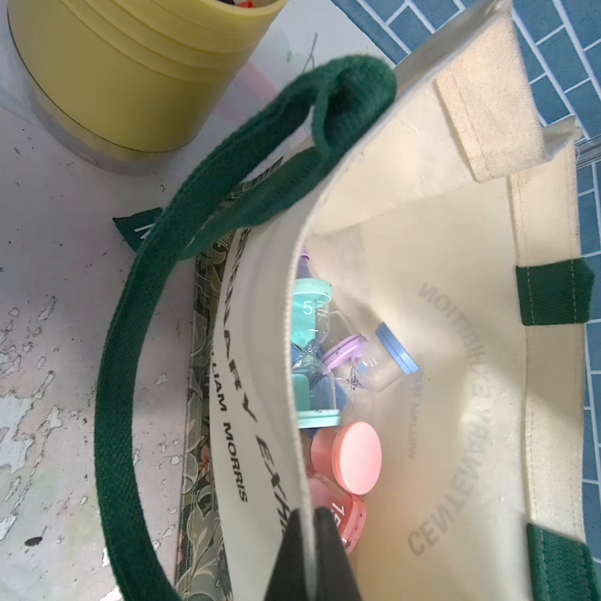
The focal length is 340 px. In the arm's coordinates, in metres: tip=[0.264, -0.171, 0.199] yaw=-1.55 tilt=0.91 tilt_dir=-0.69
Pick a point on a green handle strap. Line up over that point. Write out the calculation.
Green handle strap: at (349, 88)
Where the gripper would land: (142, 424)
Offset right in the picture ≈ -0.012 m, after correcting for the viewing angle (in raw pixels, the point is right of the landing spot)
Offset up in the picture ≈ 0.099 m
Picture right, in the arm's axes = (cos(yaw), sin(yaw)) = (cos(-1.55), sin(-1.55)) = (0.021, -1.000)
Picture up, in the arm's axes = (-sin(yaw), cos(yaw)) = (1.000, 0.021)
Move = offset right * picture right + offset up * picture up = -0.012 * (0.021, -1.000) + 0.099 * (1.000, 0.021) = (0.099, 0.014) m
New position = tip + move = (0.264, -0.171) + (0.099, 0.014) = (0.363, -0.157) m
Distance to move = sqrt(0.099^2 + 0.014^2) = 0.100 m
Lined up before moving (within 0.02 m)? 0.100 >= 0.02, so no
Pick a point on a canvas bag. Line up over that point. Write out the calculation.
Canvas bag: at (436, 222)
Where the gripper would land: (142, 424)
Offset right in the picture ≈ 0.132 m
Offset up in the picture ≈ 0.126 m
Picture right, in the arm's axes = (cos(yaw), sin(yaw)) = (cos(-1.55), sin(-1.55)) = (0.021, -1.000)
Picture up, in the arm's axes = (-sin(yaw), cos(yaw)) = (1.000, 0.021)
Move = offset right * picture right + offset up * picture up = 0.132 * (0.021, -1.000) + 0.126 * (1.000, 0.021) = (0.129, -0.129) m
New position = tip + move = (0.264, -0.171) + (0.129, -0.129) = (0.393, -0.300) m
Distance to move = sqrt(0.129^2 + (-0.129)^2) = 0.182 m
Lined up before moving (within 0.02 m)? 0.182 >= 0.02, so no
